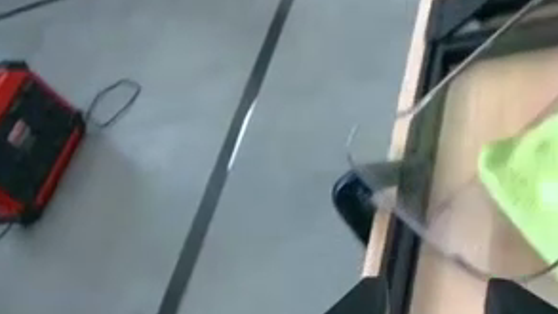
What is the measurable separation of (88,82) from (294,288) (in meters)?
1.745

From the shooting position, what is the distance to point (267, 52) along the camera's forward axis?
236.1 centimetres

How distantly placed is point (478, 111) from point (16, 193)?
2156 millimetres

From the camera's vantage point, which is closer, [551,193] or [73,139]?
[551,193]

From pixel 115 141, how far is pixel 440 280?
2229 millimetres

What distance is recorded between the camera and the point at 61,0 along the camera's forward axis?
3.735m

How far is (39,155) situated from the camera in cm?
244.5

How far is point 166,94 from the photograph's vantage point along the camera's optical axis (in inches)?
100.19

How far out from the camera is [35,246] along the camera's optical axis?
7.697 feet

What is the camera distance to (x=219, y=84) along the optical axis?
2392 millimetres

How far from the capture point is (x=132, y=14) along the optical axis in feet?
10.383

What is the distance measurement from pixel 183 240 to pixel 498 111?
155.1 centimetres

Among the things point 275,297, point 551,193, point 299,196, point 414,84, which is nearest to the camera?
point 551,193

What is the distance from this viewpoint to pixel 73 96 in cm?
293.4

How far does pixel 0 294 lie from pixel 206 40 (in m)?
1.218

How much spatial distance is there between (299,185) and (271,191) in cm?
10.1

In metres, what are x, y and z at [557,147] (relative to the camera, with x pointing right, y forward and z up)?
(0.172, 0.362, 0.006)

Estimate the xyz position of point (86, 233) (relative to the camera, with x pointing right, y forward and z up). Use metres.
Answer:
(-0.646, 2.232, -0.266)

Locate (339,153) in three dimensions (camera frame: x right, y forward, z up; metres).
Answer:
(0.184, 1.815, 0.010)

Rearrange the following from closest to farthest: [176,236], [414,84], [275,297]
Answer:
[414,84]
[275,297]
[176,236]

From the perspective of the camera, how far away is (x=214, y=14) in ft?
9.071

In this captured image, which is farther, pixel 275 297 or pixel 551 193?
pixel 275 297

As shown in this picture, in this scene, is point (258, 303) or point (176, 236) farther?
point (176, 236)
